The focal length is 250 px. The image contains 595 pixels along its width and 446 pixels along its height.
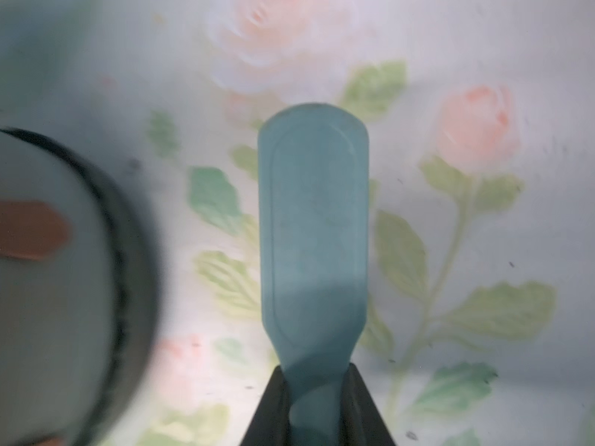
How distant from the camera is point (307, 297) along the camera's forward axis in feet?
0.24

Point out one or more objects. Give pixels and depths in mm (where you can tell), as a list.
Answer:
- black round saucer [129, 232]
- floral table mat [488, 97]: 148 mm
- flat teal plastic brush [312, 216]: 74 mm
- dried mud [9, 228]

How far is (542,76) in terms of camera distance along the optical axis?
0.468 ft

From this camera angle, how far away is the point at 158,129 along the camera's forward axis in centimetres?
19.6

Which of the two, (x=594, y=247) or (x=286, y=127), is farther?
(x=594, y=247)

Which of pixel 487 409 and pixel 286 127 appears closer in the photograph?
pixel 286 127

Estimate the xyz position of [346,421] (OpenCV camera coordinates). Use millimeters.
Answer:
(15, 57, 75)

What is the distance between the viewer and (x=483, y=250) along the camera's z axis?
0.451 feet

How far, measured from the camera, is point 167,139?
19.3 cm

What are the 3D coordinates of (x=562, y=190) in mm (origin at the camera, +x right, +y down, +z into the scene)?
(146, -17, 132)

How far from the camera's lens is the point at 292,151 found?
7.4cm

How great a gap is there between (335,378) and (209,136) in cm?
16.9

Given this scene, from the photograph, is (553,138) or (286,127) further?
(553,138)

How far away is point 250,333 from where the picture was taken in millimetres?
161

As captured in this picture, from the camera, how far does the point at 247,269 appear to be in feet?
0.55

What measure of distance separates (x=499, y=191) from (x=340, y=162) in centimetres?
12.2

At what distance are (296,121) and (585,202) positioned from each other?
0.17 metres

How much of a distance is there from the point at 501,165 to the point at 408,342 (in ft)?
0.36
